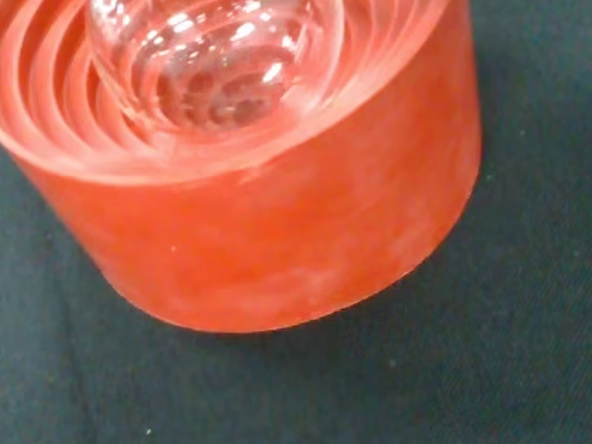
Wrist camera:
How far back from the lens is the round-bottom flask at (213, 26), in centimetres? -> 15.8 cm
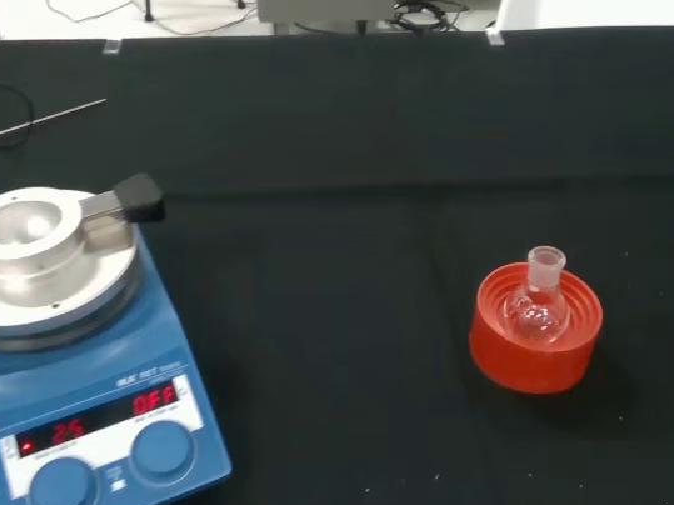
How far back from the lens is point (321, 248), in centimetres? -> 70.2 cm
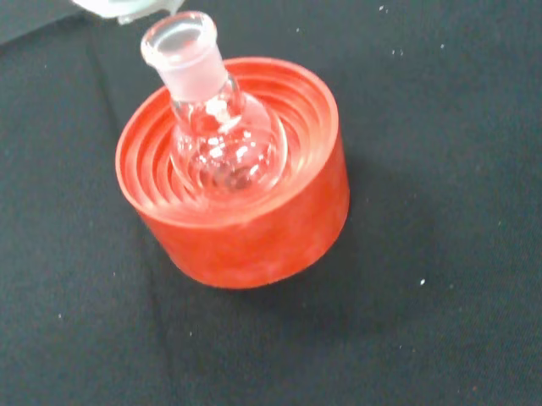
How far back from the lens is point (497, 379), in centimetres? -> 18.4 cm
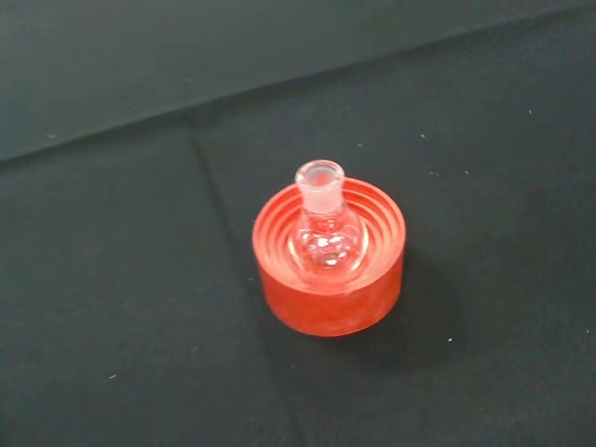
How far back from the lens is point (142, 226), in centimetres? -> 43.4 cm
